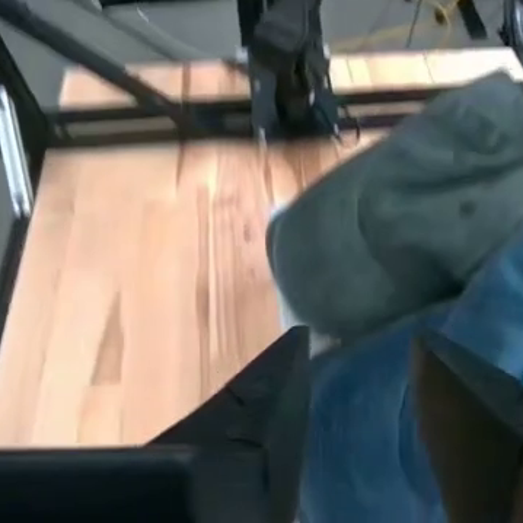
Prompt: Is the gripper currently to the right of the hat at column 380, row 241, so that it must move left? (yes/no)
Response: No

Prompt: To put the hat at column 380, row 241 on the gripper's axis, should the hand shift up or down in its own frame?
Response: Down

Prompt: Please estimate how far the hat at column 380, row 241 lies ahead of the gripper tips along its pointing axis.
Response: About 0.195 meters

